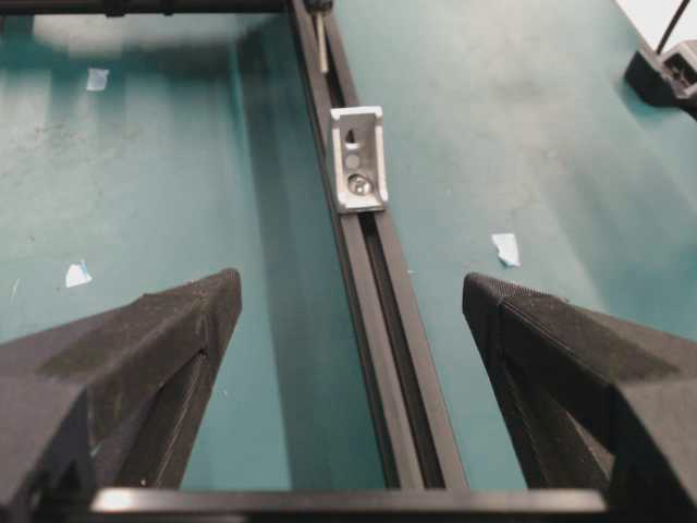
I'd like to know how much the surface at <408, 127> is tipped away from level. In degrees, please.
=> around 0 deg
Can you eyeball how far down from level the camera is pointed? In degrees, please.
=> around 51 deg
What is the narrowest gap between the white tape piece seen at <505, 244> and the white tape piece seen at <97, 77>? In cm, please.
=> around 20.1 cm
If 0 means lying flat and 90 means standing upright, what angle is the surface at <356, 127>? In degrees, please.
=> around 87 deg
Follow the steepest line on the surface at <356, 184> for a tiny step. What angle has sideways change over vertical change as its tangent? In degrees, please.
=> around 83 deg
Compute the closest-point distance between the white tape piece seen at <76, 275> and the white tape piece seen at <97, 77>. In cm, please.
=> around 10.9 cm
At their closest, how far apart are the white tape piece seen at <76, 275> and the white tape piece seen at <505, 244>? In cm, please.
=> around 16.7 cm
